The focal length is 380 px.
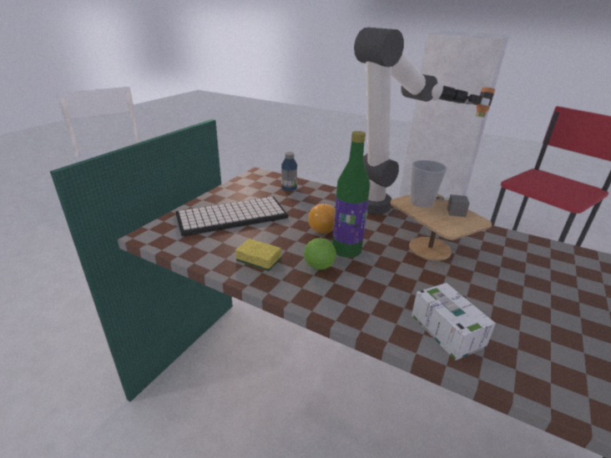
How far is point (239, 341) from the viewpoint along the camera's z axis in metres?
1.734

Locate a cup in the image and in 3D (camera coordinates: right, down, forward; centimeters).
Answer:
(426, 182), at (28.4, -11.0, 89.9)

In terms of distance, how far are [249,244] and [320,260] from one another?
18.8 cm

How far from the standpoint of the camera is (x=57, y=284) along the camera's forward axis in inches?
80.10

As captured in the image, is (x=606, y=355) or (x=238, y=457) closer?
(x=606, y=355)

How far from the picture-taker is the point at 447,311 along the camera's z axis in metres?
0.693

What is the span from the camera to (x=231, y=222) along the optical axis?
1.048 meters

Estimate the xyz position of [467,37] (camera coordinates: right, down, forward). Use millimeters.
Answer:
(792, -936, 1869)

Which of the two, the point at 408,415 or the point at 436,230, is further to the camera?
the point at 408,415

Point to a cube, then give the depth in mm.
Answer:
(457, 205), 892 mm

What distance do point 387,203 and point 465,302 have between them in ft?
1.545

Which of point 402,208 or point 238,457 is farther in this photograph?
point 238,457

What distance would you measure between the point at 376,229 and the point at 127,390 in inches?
44.09

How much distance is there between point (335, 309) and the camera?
77.9 cm

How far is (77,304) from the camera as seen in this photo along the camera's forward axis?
6.254 feet

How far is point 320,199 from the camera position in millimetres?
1217

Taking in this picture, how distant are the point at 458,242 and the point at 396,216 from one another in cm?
19.3

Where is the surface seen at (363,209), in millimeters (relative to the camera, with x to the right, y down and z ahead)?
(135, -45, 885)

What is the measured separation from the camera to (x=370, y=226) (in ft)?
3.540

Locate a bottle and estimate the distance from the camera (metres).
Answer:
(289, 173), 1.233 metres
